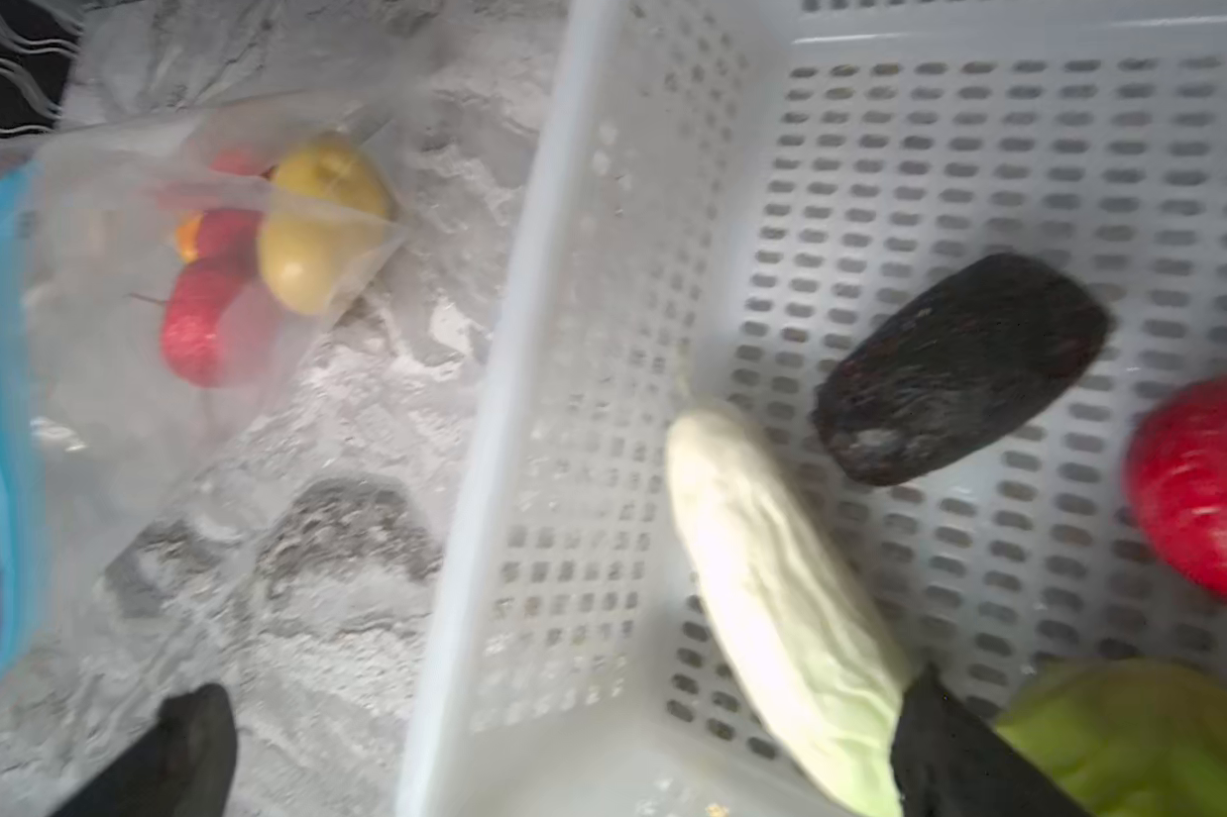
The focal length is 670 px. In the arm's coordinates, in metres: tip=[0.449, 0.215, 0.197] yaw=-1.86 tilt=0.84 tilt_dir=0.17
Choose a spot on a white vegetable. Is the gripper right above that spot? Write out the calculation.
White vegetable: at (822, 666)
Where the gripper would land: (743, 618)
Error right in the image: about 0.021 m
Error up in the image: about -0.012 m
Image right, in the arm's axes = (cos(yaw), sin(yaw)) = (cos(-1.86), sin(-1.86)) = (-0.285, -0.958)
Image up, in the arm's axes = (-sin(yaw), cos(yaw)) = (0.958, -0.285)
Move = error right * image right + error up * image up = 0.021 * (-0.285, -0.958) + (-0.012) * (0.958, -0.285) = (-0.017, -0.017) m
Goal = tip + move = (0.449, 0.215) + (-0.017, -0.017) = (0.432, 0.198) m
Length of the move = sqrt((-0.017)^2 + (-0.017)^2) = 0.024 m
Lined up (within 0.02 m)? 0.024 >= 0.02, so no
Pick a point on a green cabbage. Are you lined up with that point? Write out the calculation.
Green cabbage: at (1191, 765)
Where the gripper would land: (743, 618)
Error right in the image: about 0.095 m
Error up in the image: about -0.020 m
Image right, in the arm's axes = (cos(yaw), sin(yaw)) = (cos(-1.86), sin(-1.86)) = (-0.285, -0.958)
Image up, in the arm's axes = (-sin(yaw), cos(yaw)) = (0.958, -0.285)
Move = error right * image right + error up * image up = 0.095 * (-0.285, -0.958) + (-0.020) * (0.958, -0.285) = (-0.046, -0.085) m
Goal = tip + move = (0.449, 0.215) + (-0.046, -0.085) = (0.403, 0.130) m
Length of the move = sqrt((-0.046)^2 + (-0.085)^2) = 0.097 m
Lined up (within 0.02 m)? 0.097 >= 0.02, so no
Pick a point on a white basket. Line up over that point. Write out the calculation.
White basket: at (1139, 23)
Where the gripper would land: (743, 618)
Error right in the image: about 0.138 m
Error up in the image: about 0.180 m
Image right, in the arm's axes = (cos(yaw), sin(yaw)) = (cos(-1.86), sin(-1.86)) = (-0.285, -0.958)
Image up, in the arm's axes = (-sin(yaw), cos(yaw)) = (0.958, -0.285)
Move = error right * image right + error up * image up = 0.138 * (-0.285, -0.958) + 0.180 * (0.958, -0.285) = (0.133, -0.184) m
Goal = tip + move = (0.449, 0.215) + (0.133, -0.184) = (0.582, 0.031) m
Length of the move = sqrt(0.133^2 + (-0.184)^2) = 0.227 m
Lined up to begin with (within 0.02 m)? 0.227 >= 0.02, so no
